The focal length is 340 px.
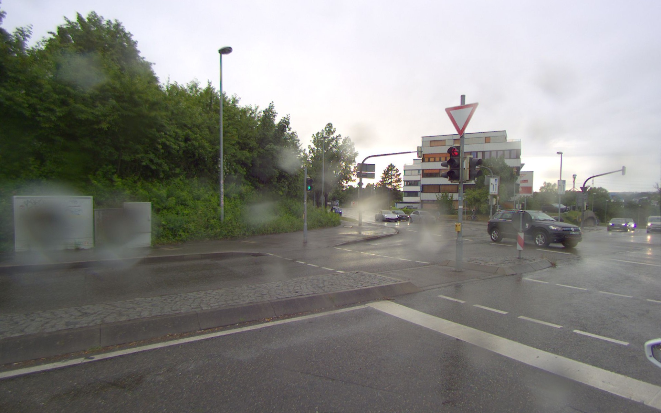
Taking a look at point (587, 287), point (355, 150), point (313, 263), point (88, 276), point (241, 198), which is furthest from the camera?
point (355, 150)

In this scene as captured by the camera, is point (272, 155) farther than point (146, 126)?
Yes

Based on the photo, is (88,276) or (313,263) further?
(88,276)

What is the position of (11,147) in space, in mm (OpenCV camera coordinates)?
(-11242, -2081, 11834)

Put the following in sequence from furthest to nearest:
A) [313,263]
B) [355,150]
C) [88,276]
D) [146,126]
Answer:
[355,150] > [146,126] > [88,276] > [313,263]

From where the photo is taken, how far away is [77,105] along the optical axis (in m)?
12.3

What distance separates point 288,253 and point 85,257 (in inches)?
212

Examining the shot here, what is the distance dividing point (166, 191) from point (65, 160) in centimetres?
356

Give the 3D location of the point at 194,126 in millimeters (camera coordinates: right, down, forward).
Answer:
(-7094, -4054, 17391)

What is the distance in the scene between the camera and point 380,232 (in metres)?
19.1

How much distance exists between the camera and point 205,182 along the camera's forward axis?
727 inches

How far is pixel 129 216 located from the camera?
36.5ft

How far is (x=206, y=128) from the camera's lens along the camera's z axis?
19199mm

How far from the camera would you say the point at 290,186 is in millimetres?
28064

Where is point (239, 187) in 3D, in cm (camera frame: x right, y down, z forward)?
(-540, -123, 1960)

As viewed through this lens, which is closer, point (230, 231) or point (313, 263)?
point (313, 263)

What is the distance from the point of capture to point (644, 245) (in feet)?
53.8

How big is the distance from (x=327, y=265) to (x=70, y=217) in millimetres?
7962

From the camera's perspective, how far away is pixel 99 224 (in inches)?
418

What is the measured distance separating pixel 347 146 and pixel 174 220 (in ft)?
132

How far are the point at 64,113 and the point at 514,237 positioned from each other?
52.5ft

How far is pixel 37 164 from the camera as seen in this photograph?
12.7 meters

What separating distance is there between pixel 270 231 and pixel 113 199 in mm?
7211
